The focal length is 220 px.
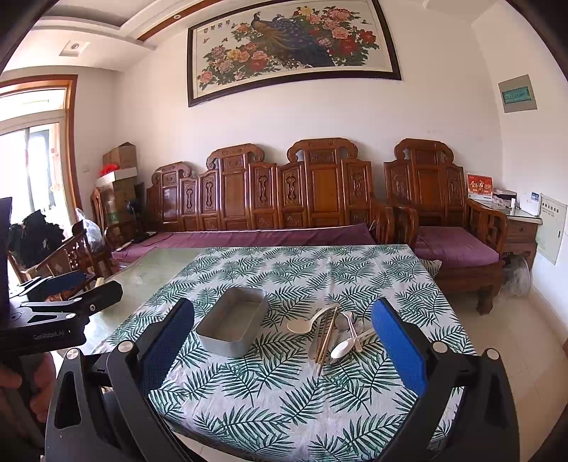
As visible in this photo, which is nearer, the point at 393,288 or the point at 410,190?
the point at 393,288

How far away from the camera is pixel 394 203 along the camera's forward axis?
115.7 centimetres

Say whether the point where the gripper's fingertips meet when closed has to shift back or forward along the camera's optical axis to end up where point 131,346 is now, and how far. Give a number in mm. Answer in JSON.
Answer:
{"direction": "back", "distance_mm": 64}

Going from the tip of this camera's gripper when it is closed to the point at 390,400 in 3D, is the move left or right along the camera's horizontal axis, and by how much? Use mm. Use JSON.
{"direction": "right", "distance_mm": 189}

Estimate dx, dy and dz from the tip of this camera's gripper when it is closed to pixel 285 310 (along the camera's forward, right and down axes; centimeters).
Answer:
(44.4, 0.7, 15.6)

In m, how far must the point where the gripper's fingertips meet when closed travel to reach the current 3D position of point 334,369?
0.34

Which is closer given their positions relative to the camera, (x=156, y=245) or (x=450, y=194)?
(x=450, y=194)

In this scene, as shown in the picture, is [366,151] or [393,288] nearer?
[393,288]

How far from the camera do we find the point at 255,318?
0.49 metres

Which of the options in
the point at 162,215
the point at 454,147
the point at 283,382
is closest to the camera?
the point at 283,382

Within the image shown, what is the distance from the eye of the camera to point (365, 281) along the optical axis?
65.3 centimetres

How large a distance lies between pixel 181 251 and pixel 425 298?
110.2 cm

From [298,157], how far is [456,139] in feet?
4.38

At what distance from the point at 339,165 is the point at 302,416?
1.50 m

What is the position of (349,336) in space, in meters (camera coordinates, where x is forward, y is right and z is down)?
(0.453, 0.154, 0.223)

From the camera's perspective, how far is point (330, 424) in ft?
0.85

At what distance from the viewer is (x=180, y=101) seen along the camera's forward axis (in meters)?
1.60

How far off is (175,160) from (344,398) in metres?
2.16

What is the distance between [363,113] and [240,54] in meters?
1.15

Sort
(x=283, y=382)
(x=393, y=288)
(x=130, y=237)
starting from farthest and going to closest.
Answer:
(x=130, y=237) > (x=393, y=288) > (x=283, y=382)

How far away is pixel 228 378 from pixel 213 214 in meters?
1.56

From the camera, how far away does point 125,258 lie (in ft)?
4.62

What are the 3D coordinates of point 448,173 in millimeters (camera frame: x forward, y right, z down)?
(1258, 1259, -502)

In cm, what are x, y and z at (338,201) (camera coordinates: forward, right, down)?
(151.9, 39.9, -27.4)

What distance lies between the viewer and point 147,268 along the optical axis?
2.958ft

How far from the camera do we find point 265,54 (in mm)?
1302

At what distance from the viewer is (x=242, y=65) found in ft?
4.51
